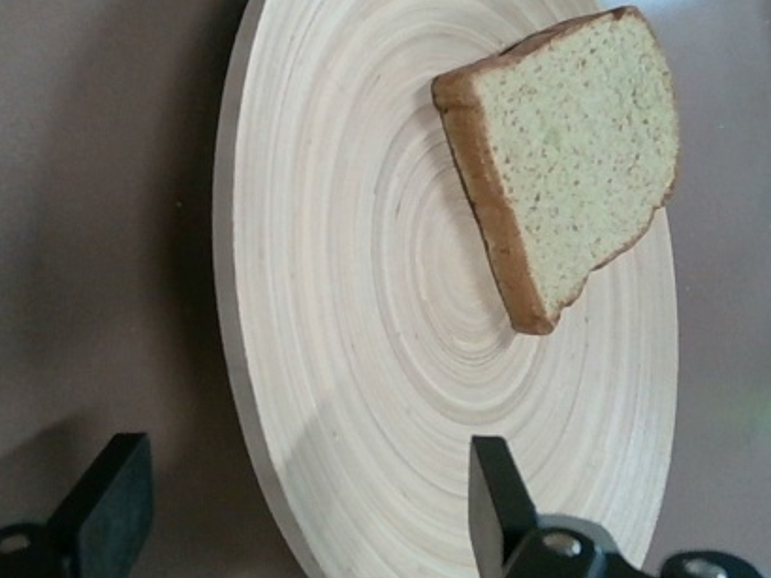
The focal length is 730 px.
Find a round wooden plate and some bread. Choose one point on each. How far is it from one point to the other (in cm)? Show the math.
Round wooden plate: at (375, 354), depth ≈ 24.5 cm
Bread: at (559, 123), depth ≈ 31.6 cm
Offset across the image ≈ 12.0 cm
Depth offset = 31.6 - 24.5 = 7.1 cm
Straight-line distance = √(offset across the image² + depth offset²) = √(12.0² + 7.1²) = 13.9 cm
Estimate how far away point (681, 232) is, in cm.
54.6
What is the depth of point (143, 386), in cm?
19.8
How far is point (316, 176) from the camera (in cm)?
22.6
